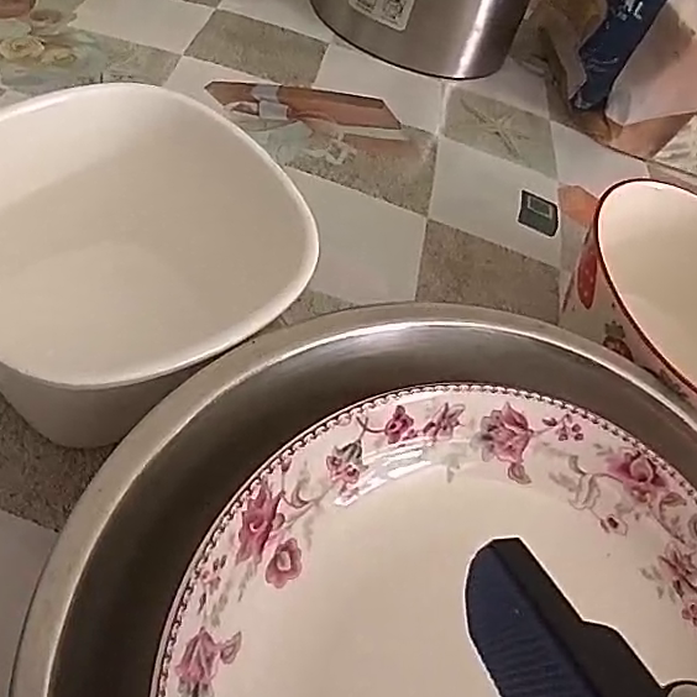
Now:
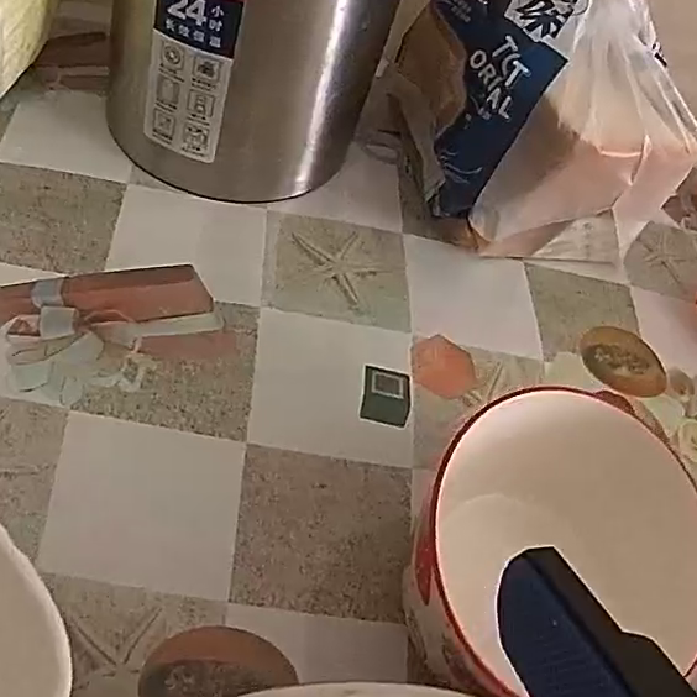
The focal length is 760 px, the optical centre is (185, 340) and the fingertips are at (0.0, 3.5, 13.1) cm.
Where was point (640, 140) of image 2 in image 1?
out of view
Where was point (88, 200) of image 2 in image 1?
[297, 46]
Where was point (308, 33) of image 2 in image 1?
out of view
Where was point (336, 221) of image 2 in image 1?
[496, 100]
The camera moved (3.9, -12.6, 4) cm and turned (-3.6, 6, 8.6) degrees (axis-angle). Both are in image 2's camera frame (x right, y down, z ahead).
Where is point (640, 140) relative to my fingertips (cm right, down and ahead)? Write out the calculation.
In image 1: out of view, so can't triangulate
Estimated depth: about 27.1 cm
Right of the camera: about 19.3 cm
Down from the camera: about -8.5 cm
Offset = (right, down, depth) - fingertips = (19.3, -8.5, 27.1) - (0.0, 3.5, 13.1) = (19.3, -12.0, 14.0) cm
Between the fingers? no
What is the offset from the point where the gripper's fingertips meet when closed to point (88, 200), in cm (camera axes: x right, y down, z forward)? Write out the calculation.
In image 1: (297, 46)
Lens distortion: too large to triangulate
Estimated depth: about 34.4 cm
Right of the camera = (x - centre x) * depth / focal length = (88 - 185) * 34.4 / 760 = -4.4 cm
Down from the camera = (y - centre y) * depth / focal length = (200 - 340) * 34.4 / 760 = -6.3 cm
Offset = (right, down, depth) - fingertips = (-4.4, -6.3, 34.4) - (0.0, 3.5, 13.1) = (-4.4, -9.8, 21.3) cm
Between the fingers? no
